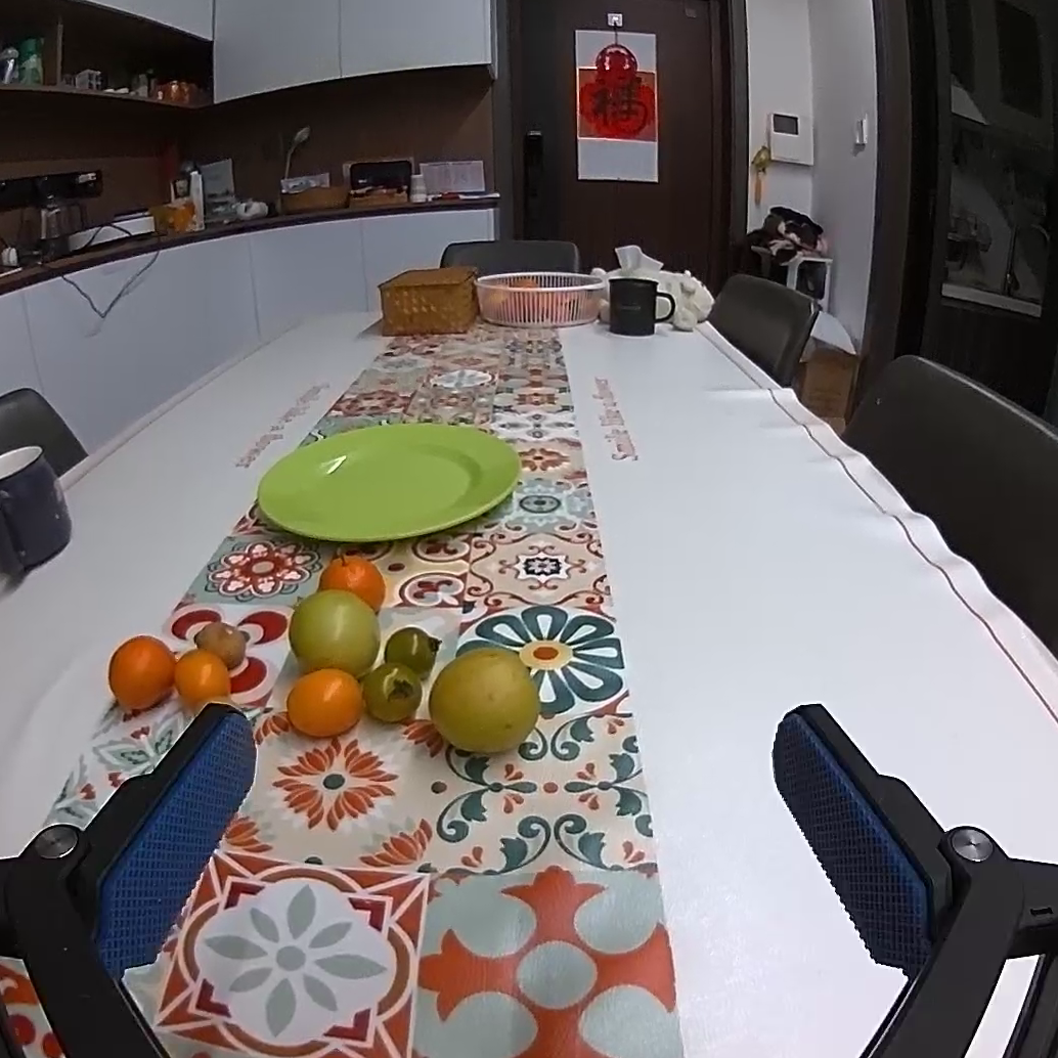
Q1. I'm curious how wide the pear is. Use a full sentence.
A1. The span of the pear from edge to edge is 4.9 cm.

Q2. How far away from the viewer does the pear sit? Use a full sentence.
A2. The image puts the pear at a depth of 26.2 cm.

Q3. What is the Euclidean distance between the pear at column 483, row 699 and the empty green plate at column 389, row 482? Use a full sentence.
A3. Between the pear and the empty green plate, the distance is 30.8 cm.

